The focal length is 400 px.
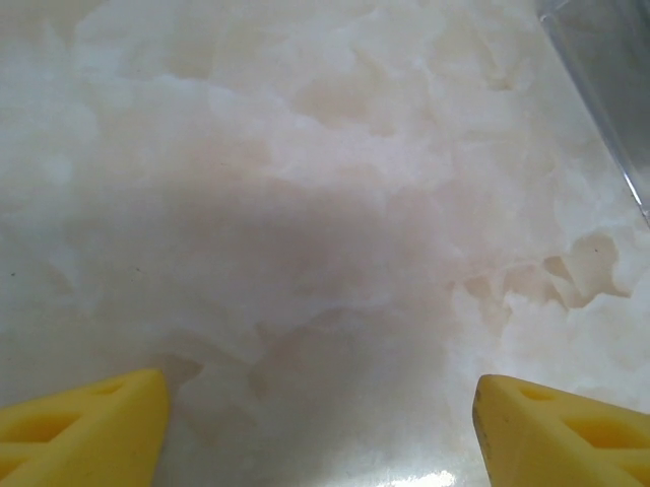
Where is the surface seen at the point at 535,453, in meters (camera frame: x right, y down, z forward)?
(0.038, 0.036, 0.069)

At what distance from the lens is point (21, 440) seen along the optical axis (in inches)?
2.71

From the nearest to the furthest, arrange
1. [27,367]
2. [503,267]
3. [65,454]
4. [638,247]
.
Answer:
[65,454], [27,367], [503,267], [638,247]

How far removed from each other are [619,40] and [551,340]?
0.451ft

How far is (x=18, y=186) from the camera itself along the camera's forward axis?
0.304ft

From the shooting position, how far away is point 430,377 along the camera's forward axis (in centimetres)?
12.3

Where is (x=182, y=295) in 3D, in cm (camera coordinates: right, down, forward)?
(-3.5, 1.2, 10.2)

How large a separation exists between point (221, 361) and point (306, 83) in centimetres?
8.4

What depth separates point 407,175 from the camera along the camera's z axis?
0.129 m

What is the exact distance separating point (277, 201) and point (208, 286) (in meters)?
0.030

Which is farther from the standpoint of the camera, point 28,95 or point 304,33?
point 304,33

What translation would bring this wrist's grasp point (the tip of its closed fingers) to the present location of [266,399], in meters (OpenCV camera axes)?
(-0.015, 0.006, 0.012)

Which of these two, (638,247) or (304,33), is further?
(638,247)

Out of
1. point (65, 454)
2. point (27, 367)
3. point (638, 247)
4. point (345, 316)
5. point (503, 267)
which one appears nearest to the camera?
point (65, 454)

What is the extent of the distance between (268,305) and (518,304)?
0.289 feet

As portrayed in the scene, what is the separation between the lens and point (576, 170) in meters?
0.155

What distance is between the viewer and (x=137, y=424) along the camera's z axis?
8.0 centimetres

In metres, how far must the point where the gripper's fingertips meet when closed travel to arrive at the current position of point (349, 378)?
0.023

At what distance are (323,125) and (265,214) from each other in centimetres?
3.4

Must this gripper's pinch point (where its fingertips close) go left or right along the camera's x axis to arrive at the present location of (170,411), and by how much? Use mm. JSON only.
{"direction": "left", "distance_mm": 37}

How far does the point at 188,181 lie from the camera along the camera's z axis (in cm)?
10.6

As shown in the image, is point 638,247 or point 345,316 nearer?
point 345,316

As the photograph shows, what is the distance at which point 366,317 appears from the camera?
0.388 ft

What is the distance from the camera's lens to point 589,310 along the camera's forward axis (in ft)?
0.489

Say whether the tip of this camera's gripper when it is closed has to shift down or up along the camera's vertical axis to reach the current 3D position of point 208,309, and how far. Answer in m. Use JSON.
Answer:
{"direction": "up", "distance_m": 0.018}

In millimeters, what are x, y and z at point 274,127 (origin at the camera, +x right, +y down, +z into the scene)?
(-13, -35, 116)

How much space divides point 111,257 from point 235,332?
0.118 ft
